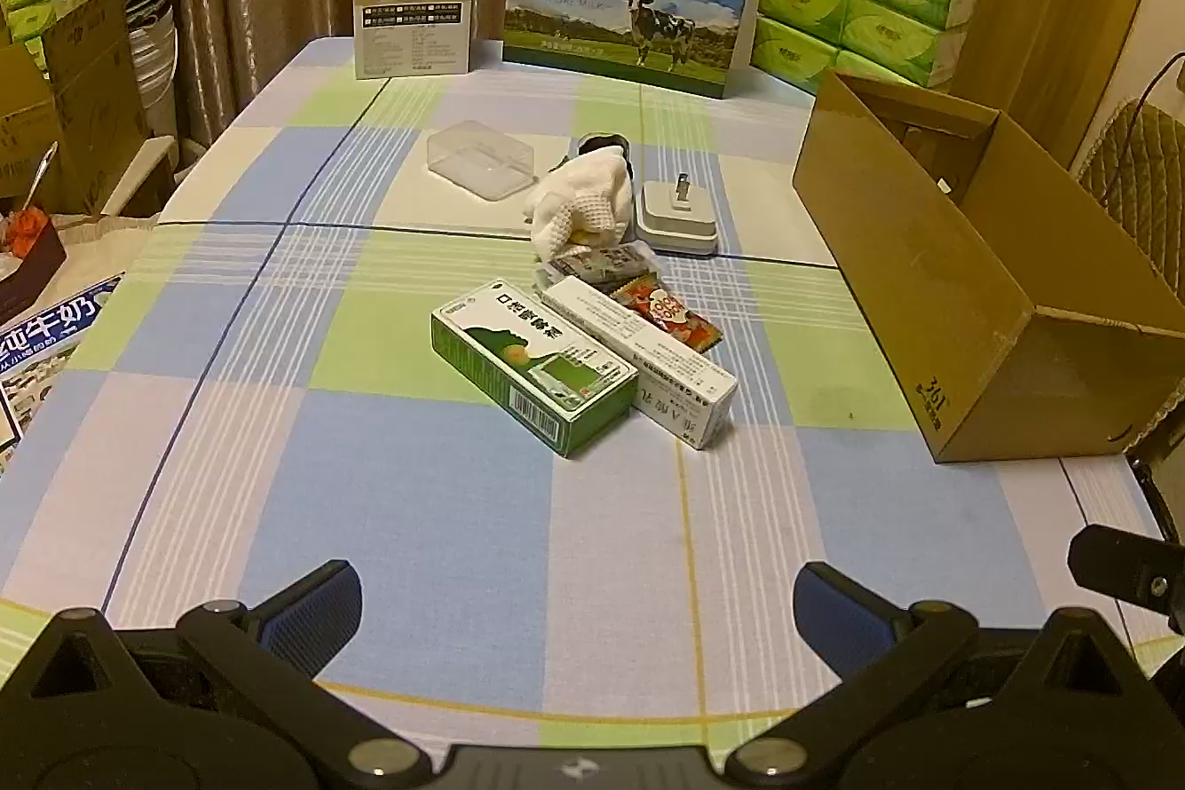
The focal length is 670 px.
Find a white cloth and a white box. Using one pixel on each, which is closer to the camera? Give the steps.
White cloth: pixel (584, 202), depth ≈ 45.3 cm
White box: pixel (646, 362), depth ≈ 36.5 cm
Compare the depths: 36.5 < 45.3
Answer: white box
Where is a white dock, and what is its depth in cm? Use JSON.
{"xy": [679, 216], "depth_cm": 48.9}
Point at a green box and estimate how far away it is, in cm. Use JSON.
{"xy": [535, 367], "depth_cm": 36.2}
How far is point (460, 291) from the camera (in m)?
0.450
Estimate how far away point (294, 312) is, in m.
0.419
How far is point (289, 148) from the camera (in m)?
0.561
